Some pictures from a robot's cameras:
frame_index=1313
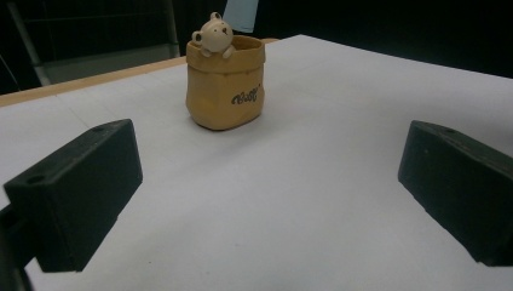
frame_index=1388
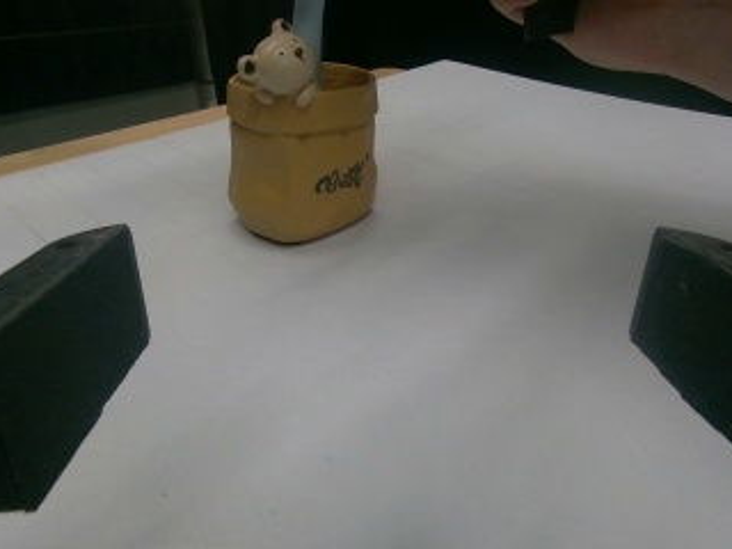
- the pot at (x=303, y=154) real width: 2.9 inches
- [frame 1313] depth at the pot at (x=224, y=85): 9.5 inches
